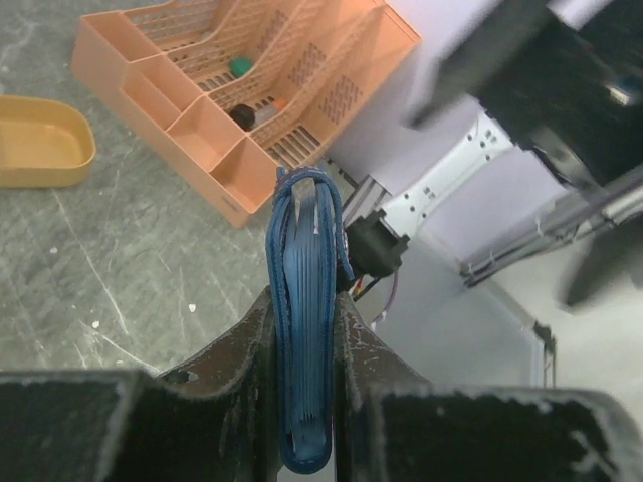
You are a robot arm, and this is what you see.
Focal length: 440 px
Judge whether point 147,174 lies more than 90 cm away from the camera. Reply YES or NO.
NO
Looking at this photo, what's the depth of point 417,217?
~57.4 cm
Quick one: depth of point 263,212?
~67.7 cm
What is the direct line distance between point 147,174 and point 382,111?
~43.9 cm
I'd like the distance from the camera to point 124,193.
~55.6 cm
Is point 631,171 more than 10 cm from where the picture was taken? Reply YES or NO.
YES
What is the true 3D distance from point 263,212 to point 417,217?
~24.0 cm
